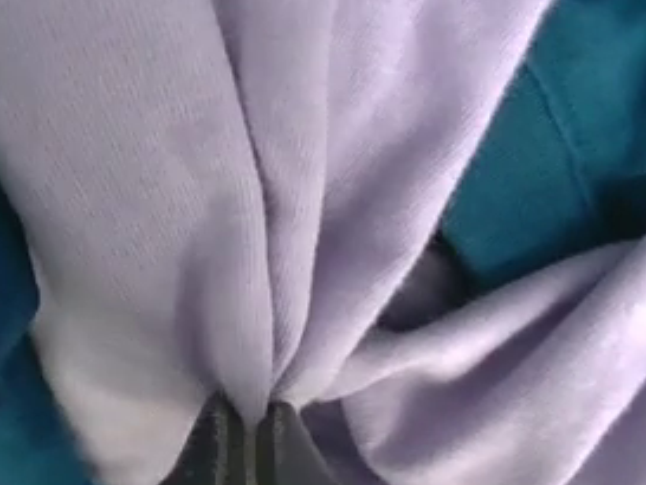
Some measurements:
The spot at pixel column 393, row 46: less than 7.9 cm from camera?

no

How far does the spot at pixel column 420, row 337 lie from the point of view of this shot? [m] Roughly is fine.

Depth: 0.15 m.

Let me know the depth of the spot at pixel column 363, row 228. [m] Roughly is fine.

Depth: 0.13 m.

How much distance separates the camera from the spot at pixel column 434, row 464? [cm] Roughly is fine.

I'd say 15 cm.

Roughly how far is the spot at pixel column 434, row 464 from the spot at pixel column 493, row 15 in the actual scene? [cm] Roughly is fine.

Somewhere around 8 cm.

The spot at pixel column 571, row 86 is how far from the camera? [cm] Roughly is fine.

13 cm or so.

